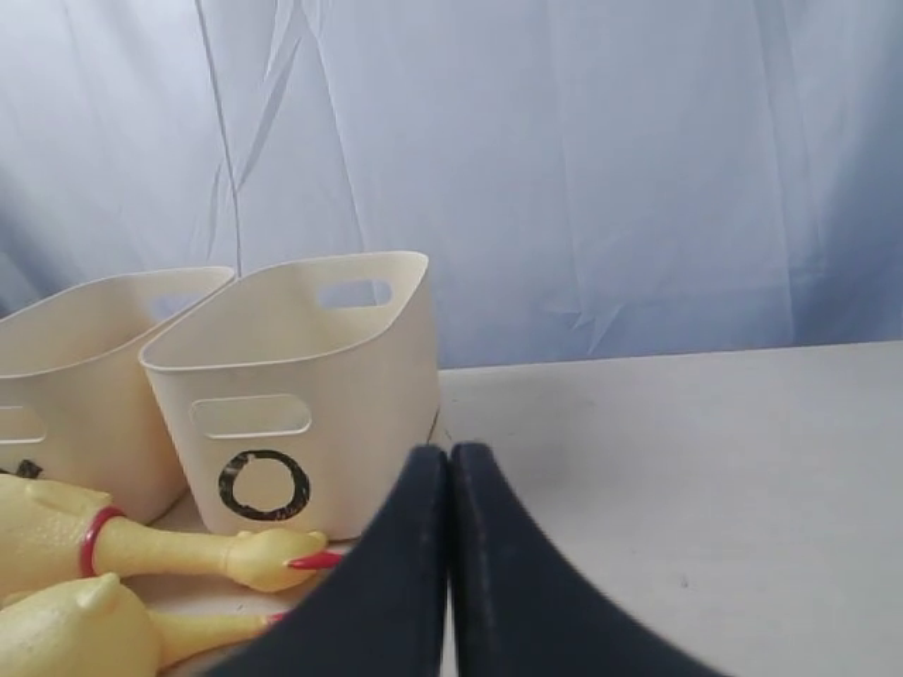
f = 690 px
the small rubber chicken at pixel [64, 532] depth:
441 millimetres.
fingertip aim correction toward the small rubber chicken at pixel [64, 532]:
238 millimetres to the left and 214 millimetres down.
